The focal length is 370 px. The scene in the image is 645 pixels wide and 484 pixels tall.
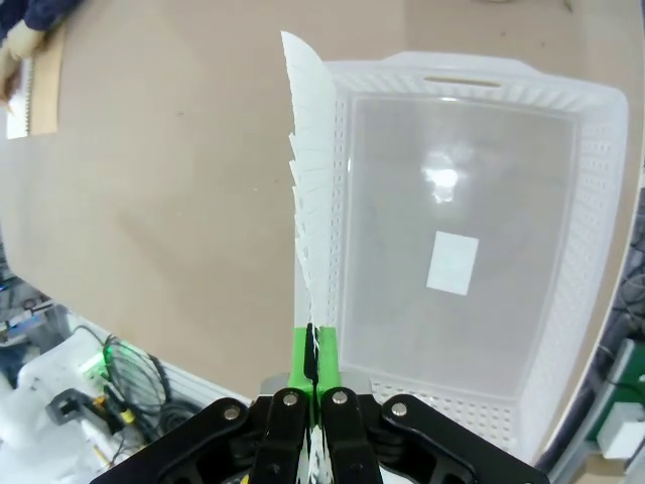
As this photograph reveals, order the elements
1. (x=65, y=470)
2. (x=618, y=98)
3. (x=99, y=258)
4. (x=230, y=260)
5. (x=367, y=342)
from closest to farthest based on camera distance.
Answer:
1. (x=618, y=98)
2. (x=367, y=342)
3. (x=230, y=260)
4. (x=99, y=258)
5. (x=65, y=470)

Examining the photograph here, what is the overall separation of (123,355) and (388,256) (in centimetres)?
78.2

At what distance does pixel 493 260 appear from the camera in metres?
0.28

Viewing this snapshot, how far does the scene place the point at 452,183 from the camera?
27.5cm

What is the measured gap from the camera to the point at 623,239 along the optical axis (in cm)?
22.5

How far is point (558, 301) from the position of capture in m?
0.25

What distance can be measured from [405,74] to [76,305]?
2.192ft

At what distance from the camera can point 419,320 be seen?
0.32 m

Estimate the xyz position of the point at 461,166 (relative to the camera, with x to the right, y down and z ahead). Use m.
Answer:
(0.107, -0.065, 0.269)

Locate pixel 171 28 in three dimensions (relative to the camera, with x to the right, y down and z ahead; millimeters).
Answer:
(-172, -249, 337)

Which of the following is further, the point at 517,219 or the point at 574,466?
the point at 574,466

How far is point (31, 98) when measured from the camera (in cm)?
49.1

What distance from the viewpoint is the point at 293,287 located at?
1.185ft

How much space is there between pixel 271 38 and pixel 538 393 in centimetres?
38.9

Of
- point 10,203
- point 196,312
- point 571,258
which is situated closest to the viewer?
point 571,258

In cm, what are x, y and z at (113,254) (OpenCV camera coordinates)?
(-30.6, 0.7, 47.3)

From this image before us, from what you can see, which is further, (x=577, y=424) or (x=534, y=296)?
(x=577, y=424)

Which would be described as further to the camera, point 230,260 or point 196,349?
point 196,349

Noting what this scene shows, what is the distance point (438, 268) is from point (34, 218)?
2.423ft

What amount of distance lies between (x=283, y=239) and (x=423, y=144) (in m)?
0.16

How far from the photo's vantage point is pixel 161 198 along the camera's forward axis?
1.321 ft

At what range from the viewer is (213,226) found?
0.38 m

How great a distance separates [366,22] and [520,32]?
0.13 meters
